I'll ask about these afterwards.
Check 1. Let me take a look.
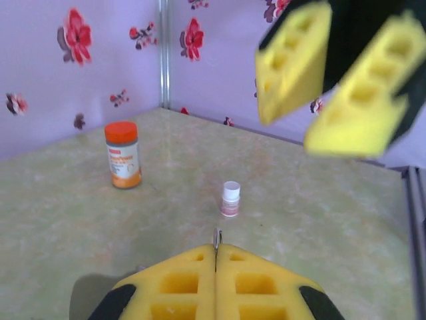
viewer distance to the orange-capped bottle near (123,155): 43 centimeters
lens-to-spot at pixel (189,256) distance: 8 centimeters
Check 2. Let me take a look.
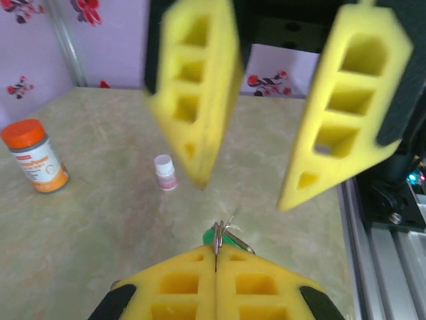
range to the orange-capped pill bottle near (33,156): 37 centimeters
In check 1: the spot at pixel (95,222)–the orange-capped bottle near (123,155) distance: 11 centimeters
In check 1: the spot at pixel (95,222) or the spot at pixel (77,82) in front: the spot at pixel (95,222)
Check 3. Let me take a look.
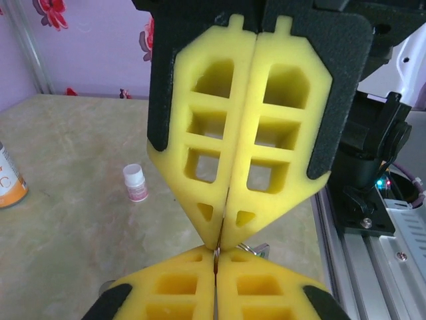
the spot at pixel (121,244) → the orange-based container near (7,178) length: 19 centimeters
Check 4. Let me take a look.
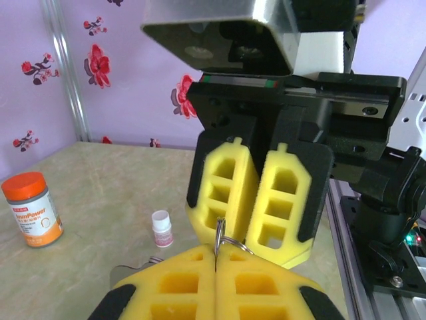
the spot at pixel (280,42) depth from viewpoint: 8 centimeters
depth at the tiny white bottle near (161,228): 38 centimeters
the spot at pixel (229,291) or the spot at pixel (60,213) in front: the spot at pixel (229,291)
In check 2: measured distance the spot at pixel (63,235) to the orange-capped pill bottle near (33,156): 12 centimeters
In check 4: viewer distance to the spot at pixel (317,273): 35 centimeters
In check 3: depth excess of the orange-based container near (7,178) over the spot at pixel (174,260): 28 centimeters
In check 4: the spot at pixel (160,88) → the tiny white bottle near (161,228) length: 47 centimeters
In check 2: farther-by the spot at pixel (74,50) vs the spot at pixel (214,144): 67 centimeters
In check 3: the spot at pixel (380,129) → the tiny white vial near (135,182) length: 31 centimeters
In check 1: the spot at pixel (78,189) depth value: 45 centimeters
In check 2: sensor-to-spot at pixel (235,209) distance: 37 centimeters
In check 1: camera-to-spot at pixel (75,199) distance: 43 centimeters
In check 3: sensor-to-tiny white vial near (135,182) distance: 36 centimeters
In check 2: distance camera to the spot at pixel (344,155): 8 centimeters
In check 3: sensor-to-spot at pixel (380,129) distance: 29 centimeters
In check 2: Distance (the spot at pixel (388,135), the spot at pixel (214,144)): 5 centimeters
